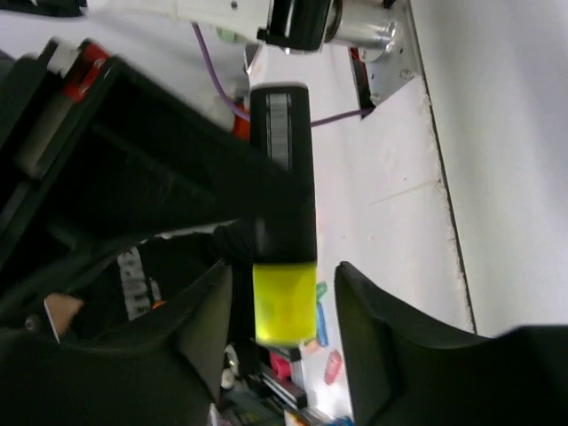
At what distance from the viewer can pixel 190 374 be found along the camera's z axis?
83 millimetres

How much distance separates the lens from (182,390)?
0.254 feet

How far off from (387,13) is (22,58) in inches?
16.42

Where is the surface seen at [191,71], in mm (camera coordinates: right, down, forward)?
(-329, -484, 1152)

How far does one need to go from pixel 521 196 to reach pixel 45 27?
1108 millimetres

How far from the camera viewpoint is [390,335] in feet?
0.241

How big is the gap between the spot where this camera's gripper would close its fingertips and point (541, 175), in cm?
26.2

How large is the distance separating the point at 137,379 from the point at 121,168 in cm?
9.5

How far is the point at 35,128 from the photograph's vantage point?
0.117 meters

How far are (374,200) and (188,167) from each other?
0.401 meters

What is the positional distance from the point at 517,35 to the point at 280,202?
0.299m

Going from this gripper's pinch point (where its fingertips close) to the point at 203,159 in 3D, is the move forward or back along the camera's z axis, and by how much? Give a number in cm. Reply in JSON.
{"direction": "back", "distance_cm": 1.8}

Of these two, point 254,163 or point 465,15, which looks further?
point 465,15

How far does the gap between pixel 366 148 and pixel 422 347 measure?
1.553 ft

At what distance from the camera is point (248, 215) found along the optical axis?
0.439 feet

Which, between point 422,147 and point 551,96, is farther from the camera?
point 422,147

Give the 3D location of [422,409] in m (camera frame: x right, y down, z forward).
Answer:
(0.023, 0.034, 0.061)

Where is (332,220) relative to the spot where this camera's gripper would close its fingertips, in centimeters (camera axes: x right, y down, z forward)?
(7.7, -1.6, 47.3)

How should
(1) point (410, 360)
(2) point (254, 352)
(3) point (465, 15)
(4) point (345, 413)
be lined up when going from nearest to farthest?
1. (1) point (410, 360)
2. (3) point (465, 15)
3. (4) point (345, 413)
4. (2) point (254, 352)

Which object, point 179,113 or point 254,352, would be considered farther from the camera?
point 254,352

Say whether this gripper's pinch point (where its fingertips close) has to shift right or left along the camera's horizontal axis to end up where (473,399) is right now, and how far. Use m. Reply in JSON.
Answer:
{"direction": "right", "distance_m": 0.028}

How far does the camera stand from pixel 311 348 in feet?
2.364

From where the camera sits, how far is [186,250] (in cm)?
113.8

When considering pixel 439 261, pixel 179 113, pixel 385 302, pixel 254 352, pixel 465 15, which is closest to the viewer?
pixel 385 302

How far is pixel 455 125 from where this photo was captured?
36.6 cm

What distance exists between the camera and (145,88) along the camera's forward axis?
123mm

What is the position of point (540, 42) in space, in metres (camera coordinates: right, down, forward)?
(0.204, -0.143, 0.281)
